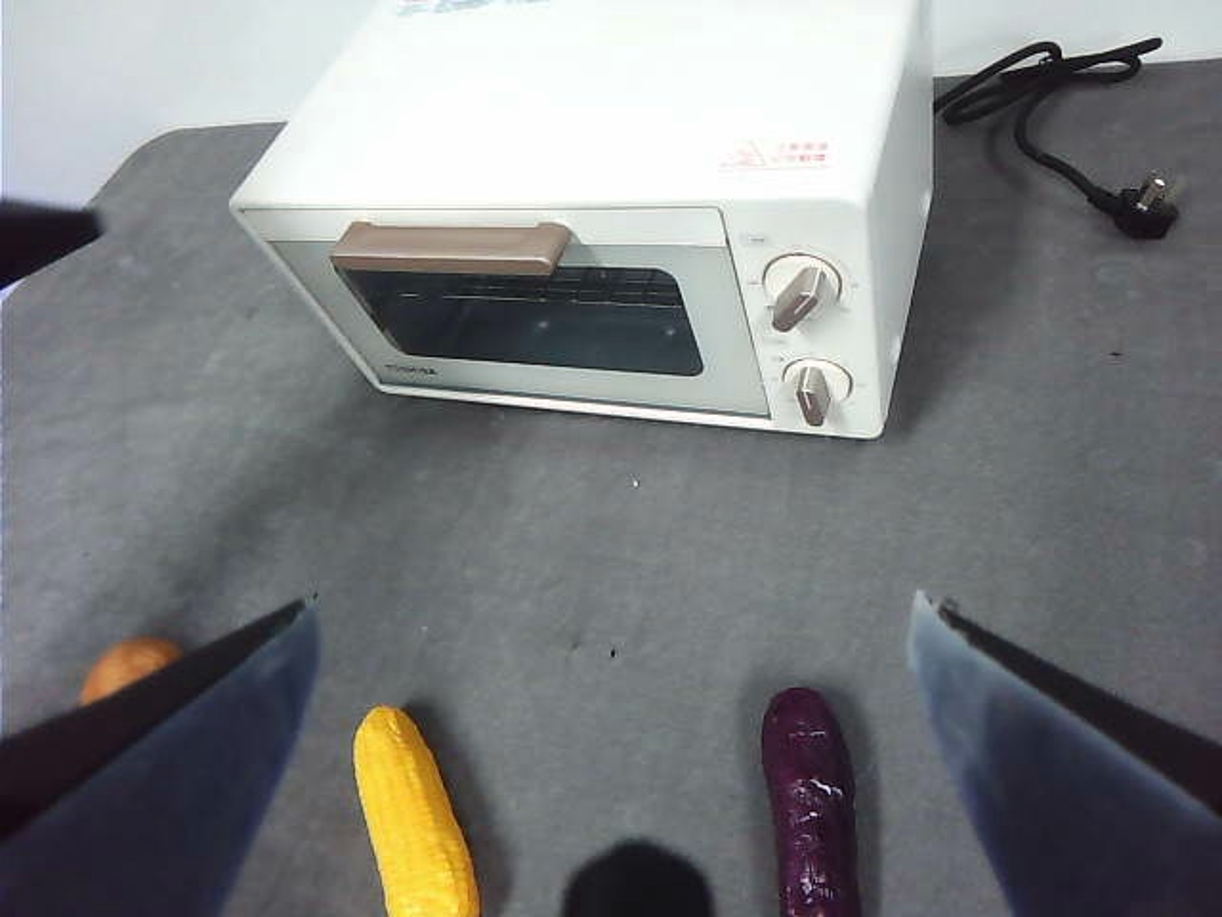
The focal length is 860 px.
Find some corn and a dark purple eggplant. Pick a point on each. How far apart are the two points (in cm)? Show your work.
Corn: at (417, 841), depth: about 41.9 cm
Dark purple eggplant: at (808, 772), depth: about 39.5 cm
Offset in the image plane: about 18.9 cm
Depth offset = 41.9 - 39.5 = 2.4 cm
Total distance = sqrt(offset in the image plane^2 + depth offset^2) = sqrt(18.9^2 + 2.4^2) = 19.1 cm
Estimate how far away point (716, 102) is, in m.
0.42
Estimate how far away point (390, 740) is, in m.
0.46
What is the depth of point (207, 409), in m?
0.71
